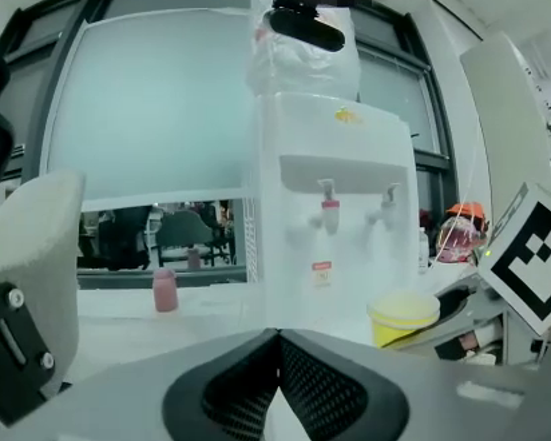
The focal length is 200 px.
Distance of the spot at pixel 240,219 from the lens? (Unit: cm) 97.7 cm.
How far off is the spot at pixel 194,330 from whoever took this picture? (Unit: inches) 18.9 in.
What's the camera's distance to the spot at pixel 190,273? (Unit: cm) 88.1 cm.
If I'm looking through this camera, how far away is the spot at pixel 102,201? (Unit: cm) 77.8 cm.
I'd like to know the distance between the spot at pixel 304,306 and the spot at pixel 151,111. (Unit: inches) 42.4 in.
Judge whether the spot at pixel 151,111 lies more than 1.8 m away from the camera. No.
